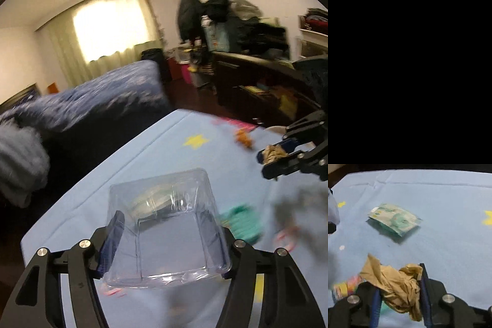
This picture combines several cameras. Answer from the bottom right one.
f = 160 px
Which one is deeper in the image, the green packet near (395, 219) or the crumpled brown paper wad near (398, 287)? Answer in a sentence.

Comparing the green packet near (395, 219) and the crumpled brown paper wad near (398, 287), the more distant object is the green packet.

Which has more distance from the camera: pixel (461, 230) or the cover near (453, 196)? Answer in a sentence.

Measured from the camera, the farther of the cover near (453, 196) and pixel (461, 230) is the cover near (453, 196).

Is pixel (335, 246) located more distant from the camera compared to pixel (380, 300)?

yes

